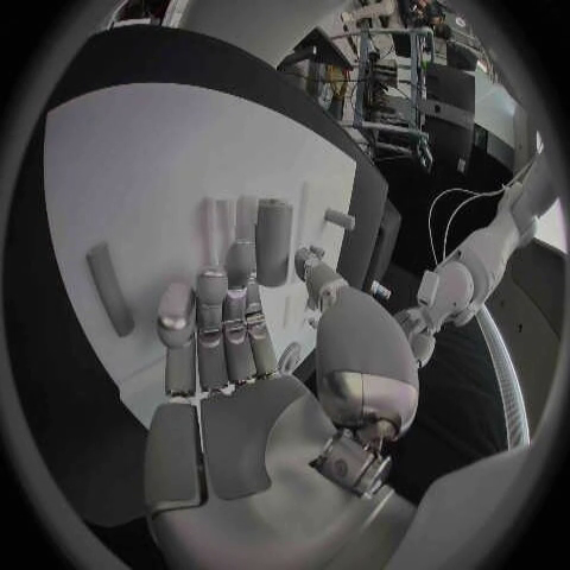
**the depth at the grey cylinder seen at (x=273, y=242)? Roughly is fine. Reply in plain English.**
From the viewpoint of this photo, the grey cylinder seen at (x=273, y=242) is 14 centimeters away.

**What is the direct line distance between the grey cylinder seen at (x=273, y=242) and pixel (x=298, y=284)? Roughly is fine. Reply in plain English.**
The grey cylinder seen at (x=273, y=242) and pixel (x=298, y=284) are 11 centimeters apart.

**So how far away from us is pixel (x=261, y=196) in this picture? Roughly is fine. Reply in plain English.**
Along the camera's viewing axis, pixel (x=261, y=196) is 14 centimeters out.

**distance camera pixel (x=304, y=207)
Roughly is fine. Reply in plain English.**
The estimated depth of pixel (x=304, y=207) from the camera is 19 centimeters.

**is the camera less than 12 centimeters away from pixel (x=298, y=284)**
no

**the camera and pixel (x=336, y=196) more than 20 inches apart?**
no

